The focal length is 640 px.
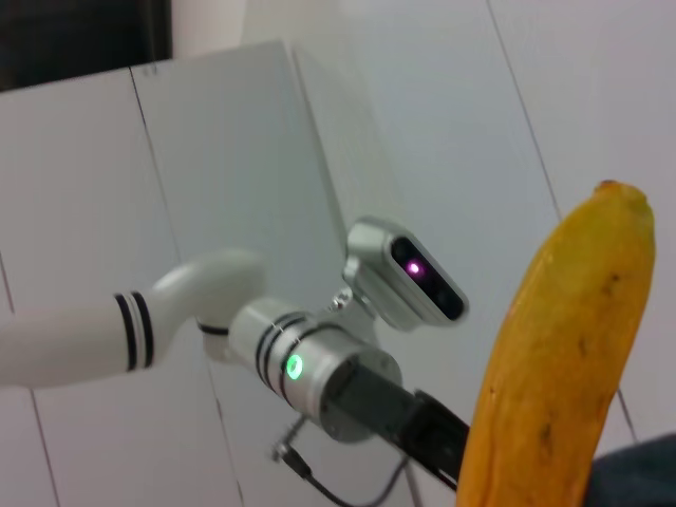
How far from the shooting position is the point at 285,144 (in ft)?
4.709

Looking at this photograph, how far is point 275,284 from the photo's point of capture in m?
1.397

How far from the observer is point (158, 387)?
135.6 cm

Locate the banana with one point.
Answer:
(555,360)

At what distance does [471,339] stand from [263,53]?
0.870m

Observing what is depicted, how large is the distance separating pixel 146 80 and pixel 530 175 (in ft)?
3.331

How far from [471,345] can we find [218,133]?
795 millimetres

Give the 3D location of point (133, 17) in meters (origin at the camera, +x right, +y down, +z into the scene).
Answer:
(-1.251, -1.409, 3.818)

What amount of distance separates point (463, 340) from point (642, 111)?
484 millimetres

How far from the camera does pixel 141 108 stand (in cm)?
140.9

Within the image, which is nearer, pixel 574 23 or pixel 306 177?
pixel 574 23

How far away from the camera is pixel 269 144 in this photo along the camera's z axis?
1.433 meters

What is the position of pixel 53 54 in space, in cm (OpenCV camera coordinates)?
(-171.6, -118.4, 379.8)

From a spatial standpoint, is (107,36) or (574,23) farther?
(107,36)

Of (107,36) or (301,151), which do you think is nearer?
(301,151)

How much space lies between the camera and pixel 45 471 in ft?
4.294

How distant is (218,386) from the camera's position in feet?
4.488

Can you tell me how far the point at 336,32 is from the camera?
3.694 ft
